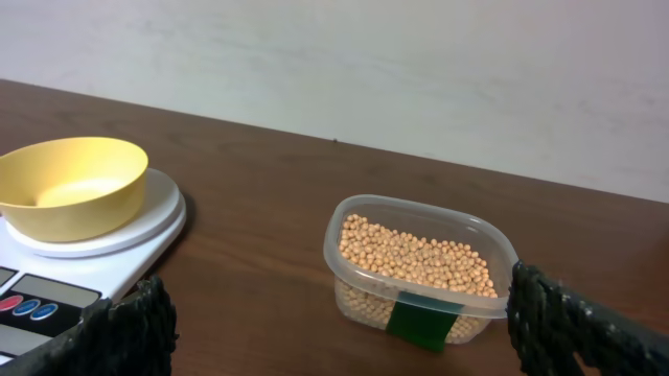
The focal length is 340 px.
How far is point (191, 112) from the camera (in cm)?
63.8
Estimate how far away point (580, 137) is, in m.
0.55
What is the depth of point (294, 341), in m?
0.27
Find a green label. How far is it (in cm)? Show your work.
Pixel: (419, 324)
Opposite edges: (393, 308), (450, 329)
Span in the image = sqrt((450 - 393)^2 + (329 - 308)^2) = 61 px
Real span: about 4.7 cm
Distance = focal length * real span / span in the image = 340 * 4.7 / 61 = 26.2 cm
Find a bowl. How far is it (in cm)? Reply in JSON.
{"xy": [70, 178], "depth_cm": 32.7}
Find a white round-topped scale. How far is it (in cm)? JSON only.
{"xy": [159, 212], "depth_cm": 32.6}
